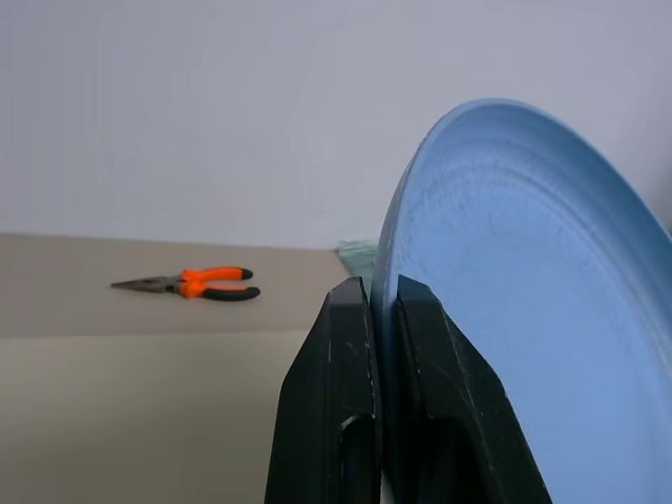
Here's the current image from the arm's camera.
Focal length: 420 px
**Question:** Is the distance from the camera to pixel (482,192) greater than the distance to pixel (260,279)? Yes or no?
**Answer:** No

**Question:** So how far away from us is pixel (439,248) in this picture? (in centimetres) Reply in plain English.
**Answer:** The scene depth at pixel (439,248) is 13.2 cm.

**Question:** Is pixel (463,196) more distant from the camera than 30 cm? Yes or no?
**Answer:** No

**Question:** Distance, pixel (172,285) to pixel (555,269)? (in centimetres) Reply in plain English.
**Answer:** The segment joining pixel (172,285) and pixel (555,269) has a length of 41.9 cm.

